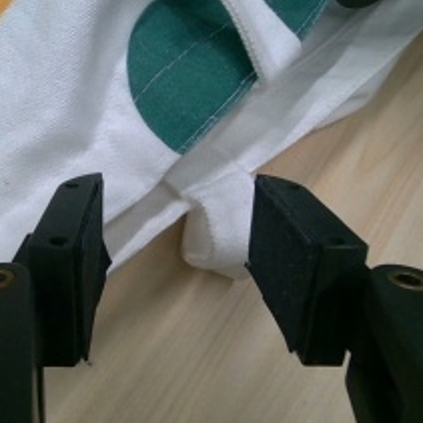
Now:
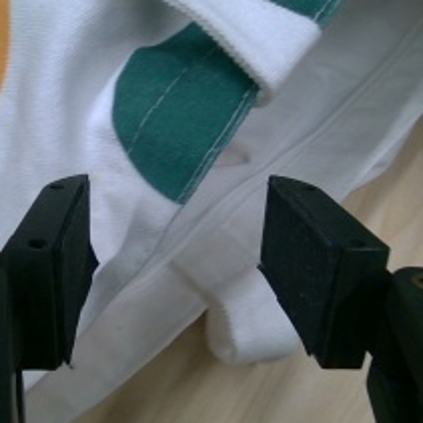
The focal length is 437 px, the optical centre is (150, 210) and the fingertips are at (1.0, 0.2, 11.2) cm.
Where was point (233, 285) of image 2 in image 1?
[214, 185]
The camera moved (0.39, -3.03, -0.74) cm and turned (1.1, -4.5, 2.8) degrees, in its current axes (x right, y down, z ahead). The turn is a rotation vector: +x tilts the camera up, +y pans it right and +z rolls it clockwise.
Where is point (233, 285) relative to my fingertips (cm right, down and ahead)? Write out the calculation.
In image 1: (214, 185)
Lens distortion: small
With the camera's turn undone = (214, 185) rotated by (-1.1, 4.5, -2.8) degrees = (248, 189)
Disparity in y = 189 - 285 = -96 px
Pixels from centre = 189 - 210 = -21 px
Depth = (focal length · move down - pixels from centre · move ahead) / disparity = (437 · (-3.03) - (-21) · (-0.74)) / (-96) = (-1324.11 - 15.54) / (-96) = -1339.65 / (-96) = 14.0 cm
Right of the camera = (x - centre x) · depth / focal length = (233 - 150) · 14.0 / 437 = 2.7 cm
Down from the camera = (y - centre y) · depth / focal length = (285 - 210) · 14.0 / 437 = 2.4 cm
From the fingertips = (right, down, depth) - fingertips = (2.7, 2.4, 14.0) - (1.0, 0.2, 11.2) = (1.7, 2.2, 2.8) cm
If I closed now, would that point be between the fingertips? no
